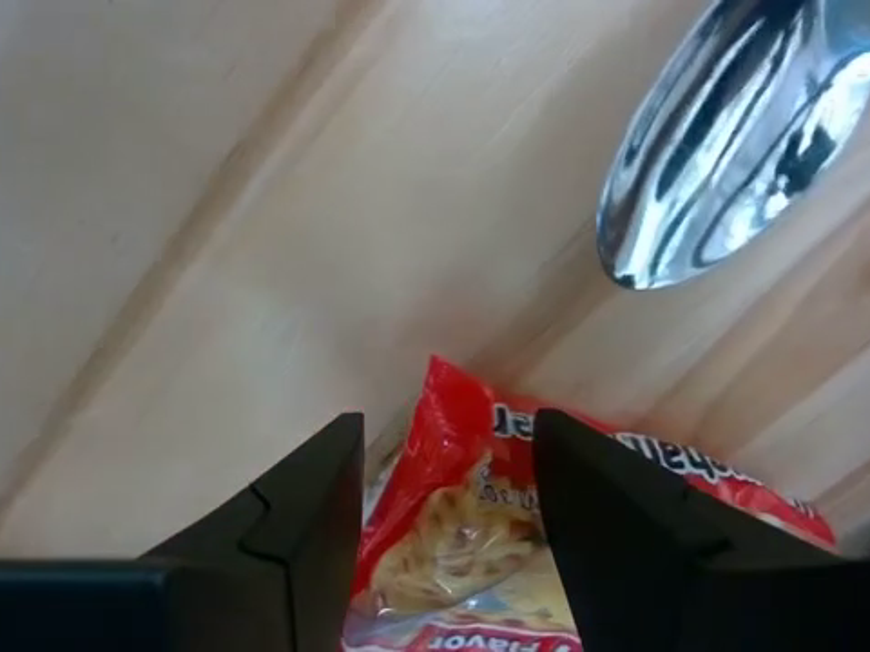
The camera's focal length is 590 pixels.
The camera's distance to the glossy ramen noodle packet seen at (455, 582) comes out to 9.9 centimetres.
